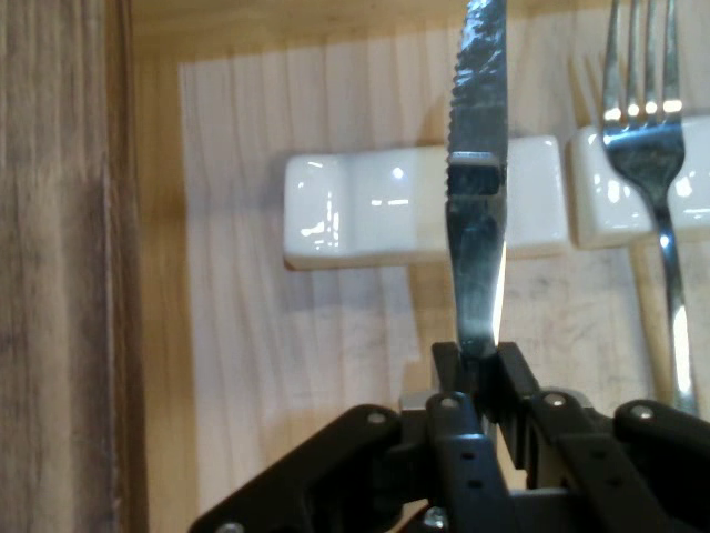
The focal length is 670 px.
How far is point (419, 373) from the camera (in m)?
0.258
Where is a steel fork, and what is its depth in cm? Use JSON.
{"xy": [649, 144], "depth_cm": 23.6}
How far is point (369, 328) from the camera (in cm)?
26.3
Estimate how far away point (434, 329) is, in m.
0.259
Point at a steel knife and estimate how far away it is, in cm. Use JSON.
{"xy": [478, 221], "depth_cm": 16.8}
